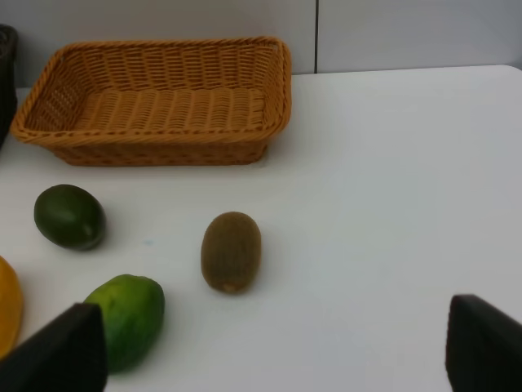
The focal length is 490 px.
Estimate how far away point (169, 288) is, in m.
0.45
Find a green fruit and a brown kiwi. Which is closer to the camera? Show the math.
Green fruit: pixel (131, 301), depth: about 37.8 cm
Brown kiwi: pixel (231, 248), depth: about 42.6 cm
Comparison: 37.8 < 42.6
Closer to the camera: green fruit
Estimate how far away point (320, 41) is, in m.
0.65
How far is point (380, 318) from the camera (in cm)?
41.5
